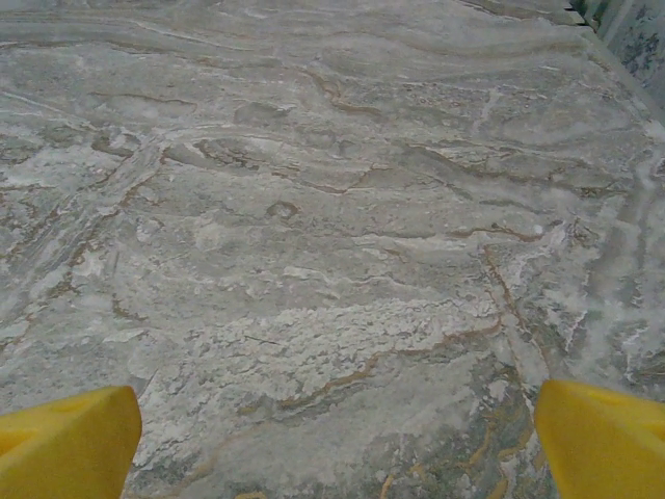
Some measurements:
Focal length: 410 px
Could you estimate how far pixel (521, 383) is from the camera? roughly 152 millimetres
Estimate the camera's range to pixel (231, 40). roughly 290 millimetres
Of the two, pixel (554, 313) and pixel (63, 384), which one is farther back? pixel (554, 313)
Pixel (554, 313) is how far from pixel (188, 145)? roughly 199 millimetres
